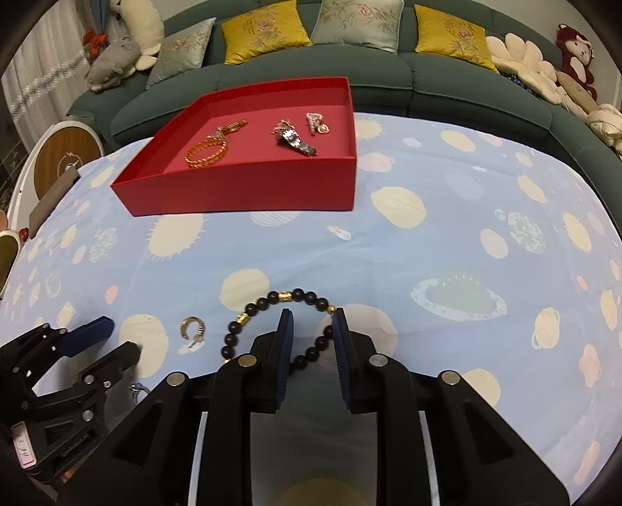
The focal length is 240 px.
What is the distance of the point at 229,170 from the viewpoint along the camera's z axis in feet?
0.52

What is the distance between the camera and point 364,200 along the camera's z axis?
0.19 m

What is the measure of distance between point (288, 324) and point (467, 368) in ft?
0.35

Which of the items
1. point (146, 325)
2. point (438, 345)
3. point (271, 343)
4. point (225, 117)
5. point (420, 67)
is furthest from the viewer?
point (420, 67)

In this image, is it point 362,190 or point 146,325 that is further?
point 362,190

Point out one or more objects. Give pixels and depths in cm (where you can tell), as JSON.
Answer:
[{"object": "dark bead bracelet", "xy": [280, 304]}, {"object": "red tray", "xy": [241, 191], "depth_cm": 17.5}, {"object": "green sofa", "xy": [447, 78], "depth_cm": 55.8}, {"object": "gold chain", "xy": [206, 150]}, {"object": "metal watch band", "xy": [292, 138]}]

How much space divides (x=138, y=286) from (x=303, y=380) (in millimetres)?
154

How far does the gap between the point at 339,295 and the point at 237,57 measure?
119.5cm

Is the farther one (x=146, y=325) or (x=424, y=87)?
(x=424, y=87)

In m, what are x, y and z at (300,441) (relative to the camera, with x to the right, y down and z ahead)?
(-0.006, 0.099, 0.096)

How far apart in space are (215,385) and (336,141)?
25.7 centimetres

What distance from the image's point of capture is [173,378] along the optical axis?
6.3cm

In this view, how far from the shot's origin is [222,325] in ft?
0.46

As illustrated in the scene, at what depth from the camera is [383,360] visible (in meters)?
0.08

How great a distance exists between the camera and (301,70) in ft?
2.09

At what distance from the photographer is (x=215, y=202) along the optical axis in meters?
0.19

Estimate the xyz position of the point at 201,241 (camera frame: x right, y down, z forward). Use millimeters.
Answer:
(-91, -9, 182)

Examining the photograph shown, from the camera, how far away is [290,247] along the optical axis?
0.17 meters
